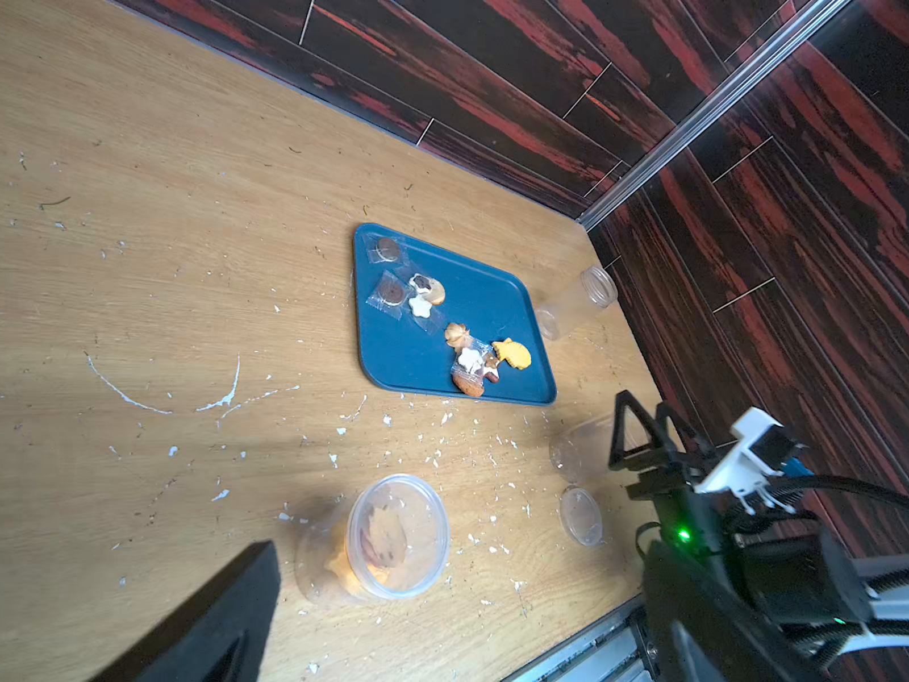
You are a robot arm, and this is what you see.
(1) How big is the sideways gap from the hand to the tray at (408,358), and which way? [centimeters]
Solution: left: 5.2 cm
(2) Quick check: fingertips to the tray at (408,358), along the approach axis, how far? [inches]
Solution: 12.9 in
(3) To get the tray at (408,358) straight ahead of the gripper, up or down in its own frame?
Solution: down
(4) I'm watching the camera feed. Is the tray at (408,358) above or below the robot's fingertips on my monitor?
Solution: above
